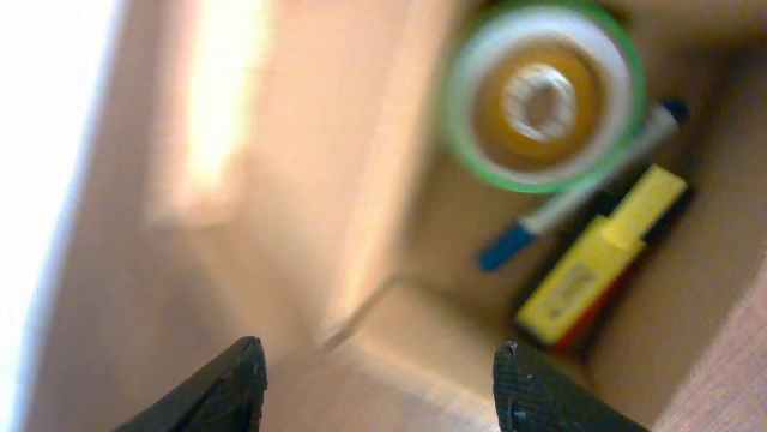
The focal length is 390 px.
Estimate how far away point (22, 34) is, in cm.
28.7
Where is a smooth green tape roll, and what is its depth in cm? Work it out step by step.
Position in the image: (457, 100)
Edge pixels: (442, 96), (645, 96)
Size in pixels = 645 − 442 = 203 px
Physical size ≈ 9.5 cm
Depth = focal length × physical size / size in pixels = 390 × 9.5 / 203 = 18.3 cm
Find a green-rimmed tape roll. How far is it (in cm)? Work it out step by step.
Position in the image: (520, 23)
Edge pixels: (444, 96), (645, 96)
Size in pixels = 645 − 444 = 201 px
Physical size ≈ 9.4 cm
Depth = focal length × physical size / size in pixels = 390 × 9.4 / 201 = 18.2 cm
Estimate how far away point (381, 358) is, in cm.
18.5
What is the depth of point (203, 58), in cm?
23.0
